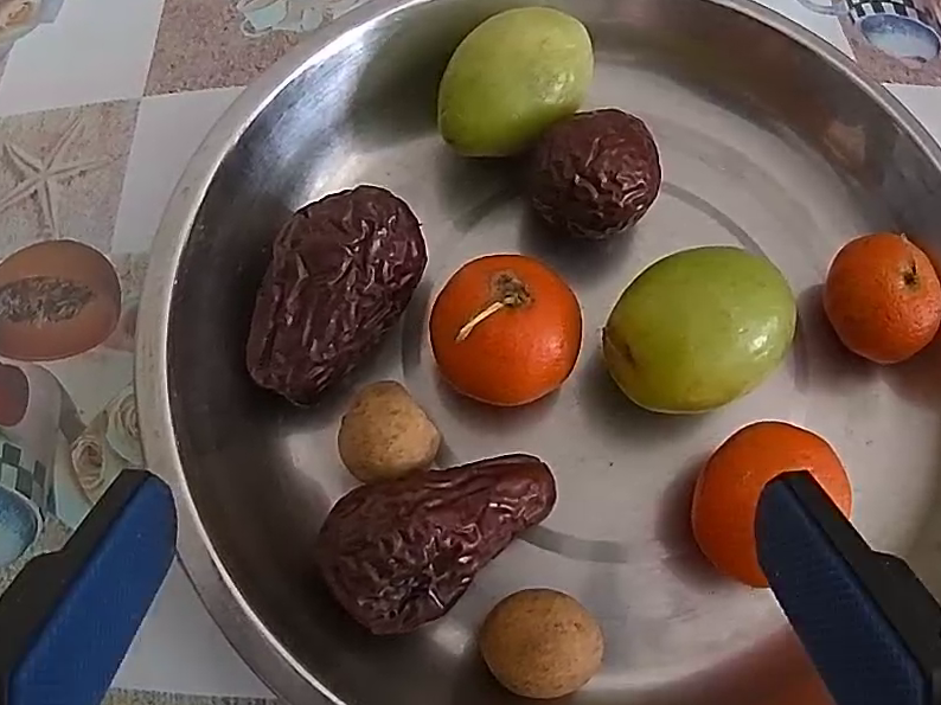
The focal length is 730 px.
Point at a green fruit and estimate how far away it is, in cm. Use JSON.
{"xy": [703, 322], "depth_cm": 15.5}
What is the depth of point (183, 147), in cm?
21.4
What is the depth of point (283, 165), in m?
0.19
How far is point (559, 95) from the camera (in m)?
0.19
